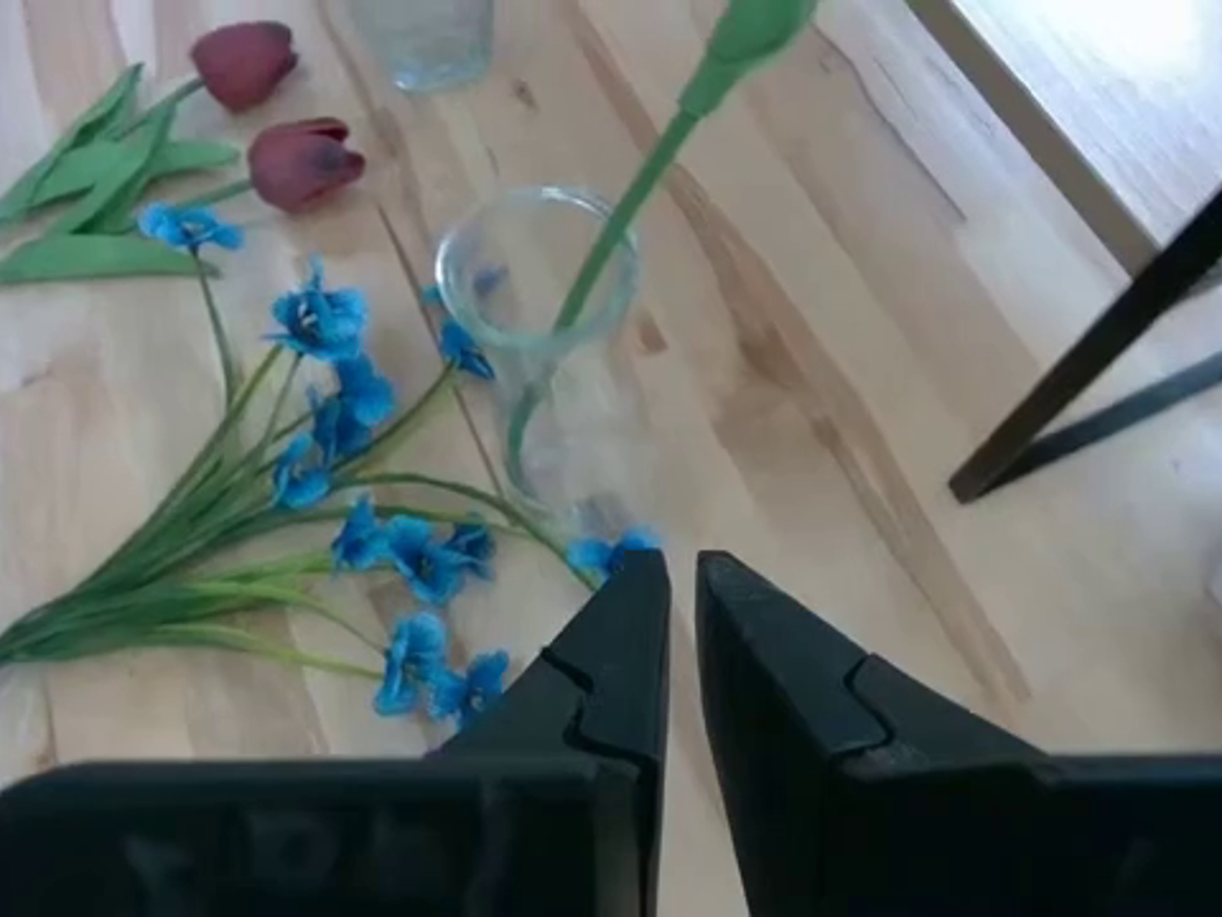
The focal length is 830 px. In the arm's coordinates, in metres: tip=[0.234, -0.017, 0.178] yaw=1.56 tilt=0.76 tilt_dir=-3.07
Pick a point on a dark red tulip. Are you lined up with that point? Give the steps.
Dark red tulip: pixel (304, 164)
Spot straight below the gripper: (692, 715)
Offset right in the image ≈ -0.157 m
Offset up in the image ≈ 0.217 m
Image right, in the arm's axes = (cos(yaw), sin(yaw)) = (cos(1.56), sin(1.56)) = (0.011, 1.000)
Image up, in the arm's axes = (-sin(yaw), cos(yaw)) = (-1.000, 0.011)
Move = offset right · image right + offset up · image up = -0.157 · (0.011, 1.000) + 0.217 · (-1.000, 0.011) = (-0.219, -0.155) m
Target = tip + move = (0.234, -0.017) + (-0.219, -0.155) = (0.015, -0.172) m
Length of the move = √((-0.219)² + (-0.155)²) = 0.268 m
Lined up (within 0.02 m)? 0.268 ≥ 0.02, so no
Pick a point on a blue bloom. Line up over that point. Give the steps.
Blue bloom: pixel (416, 648)
Spot straight below the gripper: (692, 715)
Offset right in the image ≈ -0.090 m
Offset up in the image ≈ 0.019 m
Image right, in the arm's axes = (cos(yaw), sin(yaw)) = (cos(1.56), sin(1.56)) = (0.011, 1.000)
Image up, in the arm's axes = (-sin(yaw), cos(yaw)) = (-1.000, 0.011)
Move = offset right · image right + offset up · image up = -0.090 · (0.011, 1.000) + 0.019 · (-1.000, 0.011) = (-0.020, -0.090) m
Target = tip + move = (0.234, -0.017) + (-0.020, -0.090) = (0.214, -0.107) m
Length of the move = √((-0.020)² + (-0.090)²) = 0.092 m
Lined up before the move (within 0.02 m)? 0.092 ≥ 0.02, so no
